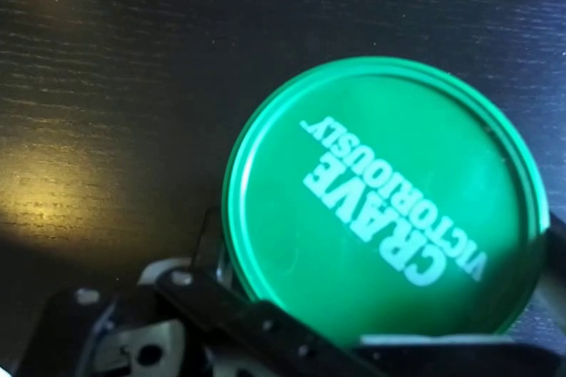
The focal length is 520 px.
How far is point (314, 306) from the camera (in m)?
0.135
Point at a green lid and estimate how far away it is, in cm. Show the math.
Pixel: (386, 219)
Opposite edges: (224, 212), (541, 185)
Apparent span = √((541 − 224)² + (212 − 185)²) = 318 px
Actual span ≈ 8.7 cm
Depth = focal length × actual span ÷ apparent span = 520 × 8.7 ÷ 318 = 14.2 cm
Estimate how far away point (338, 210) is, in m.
0.142
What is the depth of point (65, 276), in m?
0.257
